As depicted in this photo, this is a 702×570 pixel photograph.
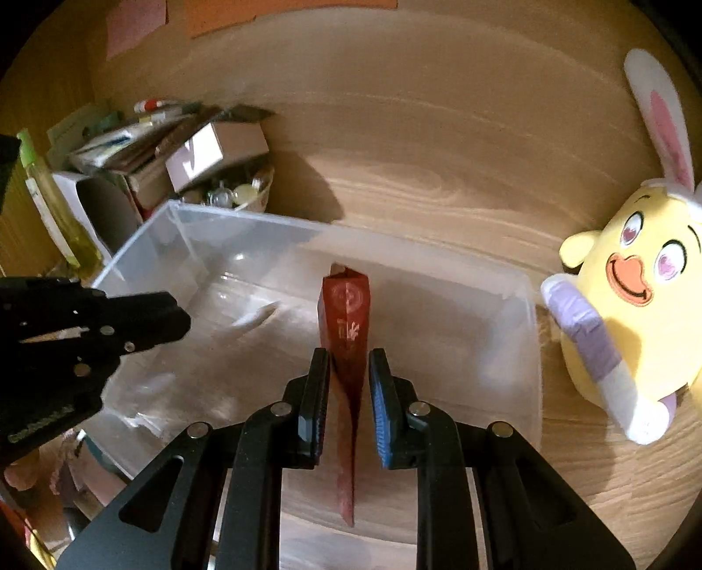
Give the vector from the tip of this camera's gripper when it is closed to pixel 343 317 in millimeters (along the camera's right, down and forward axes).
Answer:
(-2, -24, 4)

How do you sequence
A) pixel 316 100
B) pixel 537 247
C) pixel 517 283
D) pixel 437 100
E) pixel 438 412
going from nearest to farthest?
pixel 438 412 < pixel 517 283 < pixel 437 100 < pixel 316 100 < pixel 537 247

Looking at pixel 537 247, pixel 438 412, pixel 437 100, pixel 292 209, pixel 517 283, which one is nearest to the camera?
pixel 438 412

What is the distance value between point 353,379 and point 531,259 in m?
0.226

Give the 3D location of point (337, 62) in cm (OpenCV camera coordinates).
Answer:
(-0.7, -18.0, 15.7)

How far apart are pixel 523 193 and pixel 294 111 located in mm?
213

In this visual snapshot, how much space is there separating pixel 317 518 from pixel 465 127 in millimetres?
284

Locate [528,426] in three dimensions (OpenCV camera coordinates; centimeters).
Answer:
(7.8, 5.8, 8.6)

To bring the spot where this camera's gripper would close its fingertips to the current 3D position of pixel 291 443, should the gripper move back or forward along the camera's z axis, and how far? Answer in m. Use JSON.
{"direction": "back", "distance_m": 0.061}

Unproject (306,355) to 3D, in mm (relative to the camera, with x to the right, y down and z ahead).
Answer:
(-27, 44, 181)

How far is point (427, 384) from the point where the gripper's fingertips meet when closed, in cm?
7.1

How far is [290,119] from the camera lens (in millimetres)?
208

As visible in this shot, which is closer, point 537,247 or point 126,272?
point 126,272

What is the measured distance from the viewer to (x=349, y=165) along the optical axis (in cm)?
23.0

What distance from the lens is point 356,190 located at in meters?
0.247

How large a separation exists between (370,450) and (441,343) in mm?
91

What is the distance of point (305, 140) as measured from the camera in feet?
0.725

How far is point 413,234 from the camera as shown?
0.260m

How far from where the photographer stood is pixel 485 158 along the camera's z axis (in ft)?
0.593

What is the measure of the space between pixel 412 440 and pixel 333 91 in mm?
236

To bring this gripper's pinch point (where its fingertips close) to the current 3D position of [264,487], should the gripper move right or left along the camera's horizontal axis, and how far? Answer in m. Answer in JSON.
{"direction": "left", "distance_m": 0.020}

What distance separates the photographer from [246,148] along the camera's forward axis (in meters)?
0.202

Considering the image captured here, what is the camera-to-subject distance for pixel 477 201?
21.2 centimetres

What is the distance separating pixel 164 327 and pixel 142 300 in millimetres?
19

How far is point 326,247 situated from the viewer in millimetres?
158

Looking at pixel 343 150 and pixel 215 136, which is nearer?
pixel 215 136

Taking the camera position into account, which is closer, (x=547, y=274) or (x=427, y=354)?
(x=427, y=354)
